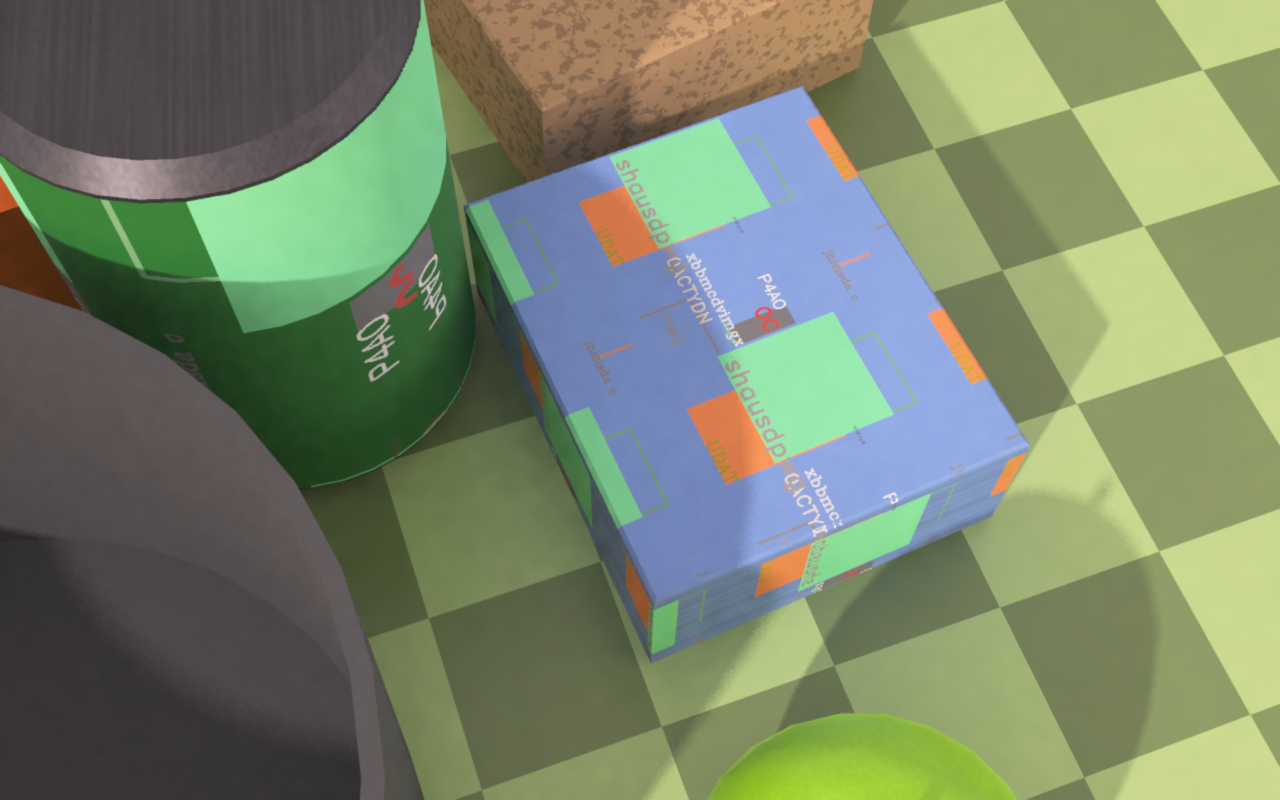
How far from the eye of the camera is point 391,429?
0.301 m

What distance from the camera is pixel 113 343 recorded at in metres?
0.220

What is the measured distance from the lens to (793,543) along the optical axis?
272 millimetres

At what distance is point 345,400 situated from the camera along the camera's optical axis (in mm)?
282

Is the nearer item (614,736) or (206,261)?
(206,261)

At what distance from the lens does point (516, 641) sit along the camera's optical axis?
29.8 centimetres

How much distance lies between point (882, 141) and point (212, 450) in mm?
190

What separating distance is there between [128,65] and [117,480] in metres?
0.083

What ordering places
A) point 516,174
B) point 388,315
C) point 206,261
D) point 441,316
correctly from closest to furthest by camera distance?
point 206,261, point 388,315, point 441,316, point 516,174

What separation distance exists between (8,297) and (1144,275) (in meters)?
0.239

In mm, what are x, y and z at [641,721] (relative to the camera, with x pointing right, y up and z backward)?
(0, -62, -291)

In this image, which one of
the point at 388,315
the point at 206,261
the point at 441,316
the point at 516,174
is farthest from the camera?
the point at 516,174

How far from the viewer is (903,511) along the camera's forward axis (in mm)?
282

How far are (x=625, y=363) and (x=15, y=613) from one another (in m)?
0.130

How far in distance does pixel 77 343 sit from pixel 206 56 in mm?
47

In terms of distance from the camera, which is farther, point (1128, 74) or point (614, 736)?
point (1128, 74)

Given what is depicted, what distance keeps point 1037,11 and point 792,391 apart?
15.0cm

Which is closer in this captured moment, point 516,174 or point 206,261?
point 206,261

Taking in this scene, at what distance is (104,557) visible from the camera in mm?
301

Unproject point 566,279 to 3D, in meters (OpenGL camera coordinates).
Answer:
(-0.015, 0.024, -0.297)

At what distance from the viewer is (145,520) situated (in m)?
0.288

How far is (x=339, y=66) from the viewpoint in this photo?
0.226 m

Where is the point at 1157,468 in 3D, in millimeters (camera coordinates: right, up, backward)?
(110, -14, -318)
